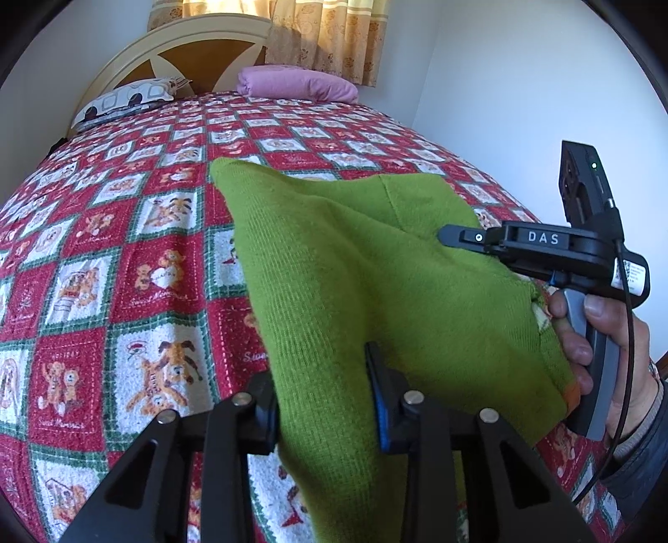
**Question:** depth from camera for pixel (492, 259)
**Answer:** 7.3 in

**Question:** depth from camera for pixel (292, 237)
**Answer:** 4.6 in

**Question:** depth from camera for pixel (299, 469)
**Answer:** 2.7 in

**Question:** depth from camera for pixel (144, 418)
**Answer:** 4.5 in

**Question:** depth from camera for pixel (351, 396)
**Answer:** 3.1 in

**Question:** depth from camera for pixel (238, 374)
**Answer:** 5.8 in

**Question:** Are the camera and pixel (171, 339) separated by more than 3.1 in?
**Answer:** yes

